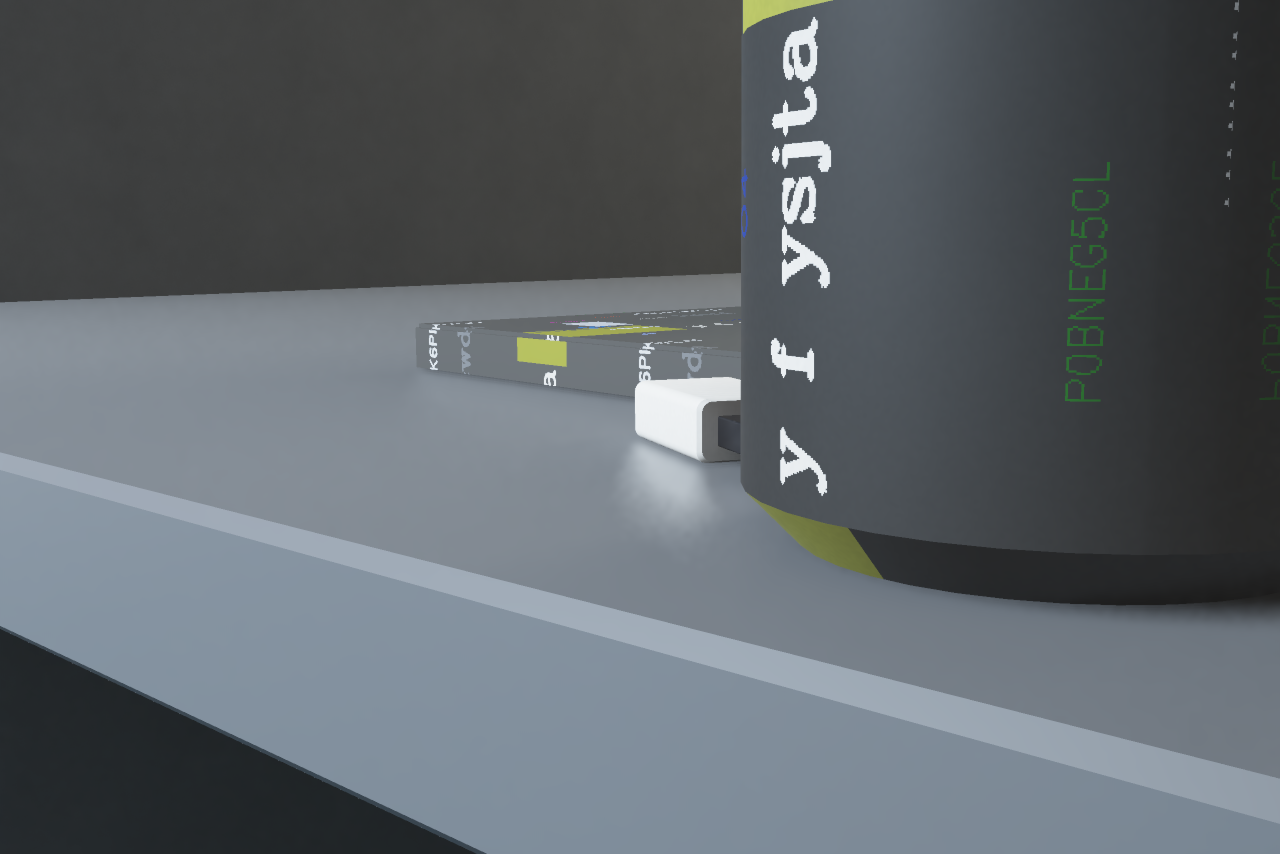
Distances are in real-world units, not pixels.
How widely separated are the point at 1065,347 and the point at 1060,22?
2.6cm

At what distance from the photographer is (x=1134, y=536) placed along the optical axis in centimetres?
11.5

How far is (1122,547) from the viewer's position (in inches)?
4.55

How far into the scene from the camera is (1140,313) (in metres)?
0.113

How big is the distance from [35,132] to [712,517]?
676 mm

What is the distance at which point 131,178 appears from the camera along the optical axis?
0.768 metres

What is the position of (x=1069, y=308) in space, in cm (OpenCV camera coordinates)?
(3.6, -1.0, 11.4)

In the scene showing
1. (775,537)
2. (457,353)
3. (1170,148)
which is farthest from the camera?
(457,353)

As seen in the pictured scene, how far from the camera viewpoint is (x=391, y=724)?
14.5 cm

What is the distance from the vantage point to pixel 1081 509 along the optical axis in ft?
0.380

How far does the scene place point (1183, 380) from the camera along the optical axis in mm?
113

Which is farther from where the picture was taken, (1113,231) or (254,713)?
(254,713)

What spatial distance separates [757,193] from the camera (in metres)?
0.137

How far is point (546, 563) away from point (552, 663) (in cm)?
1.6

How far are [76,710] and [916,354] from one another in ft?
2.478

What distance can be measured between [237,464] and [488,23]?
2.600 feet

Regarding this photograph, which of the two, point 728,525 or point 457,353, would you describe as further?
point 457,353

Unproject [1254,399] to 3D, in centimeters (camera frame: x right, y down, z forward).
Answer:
(5.1, -0.2, 11.4)

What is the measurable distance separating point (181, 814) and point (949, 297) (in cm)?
80.8

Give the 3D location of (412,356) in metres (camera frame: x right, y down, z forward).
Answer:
(-0.063, -0.020, 0.380)

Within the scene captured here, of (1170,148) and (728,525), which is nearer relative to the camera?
(1170,148)

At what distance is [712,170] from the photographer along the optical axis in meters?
1.122

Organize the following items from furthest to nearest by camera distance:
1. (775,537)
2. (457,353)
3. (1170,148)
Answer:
(457,353), (775,537), (1170,148)
